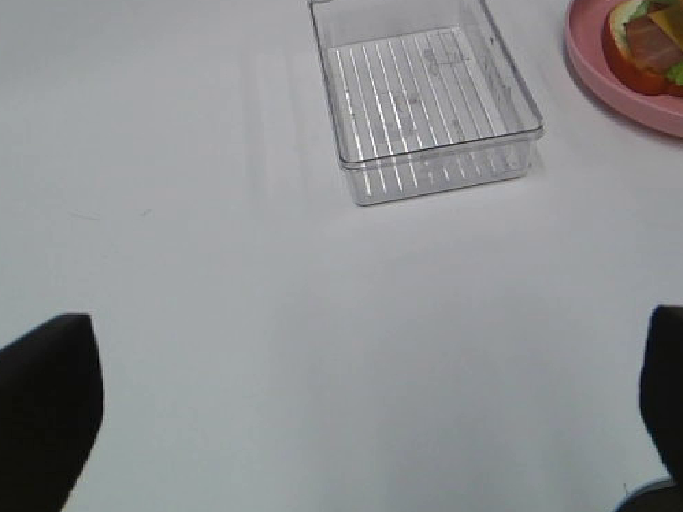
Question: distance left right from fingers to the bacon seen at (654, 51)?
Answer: 21.0 cm right

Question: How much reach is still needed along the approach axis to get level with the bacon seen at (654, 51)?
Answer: 38.7 cm

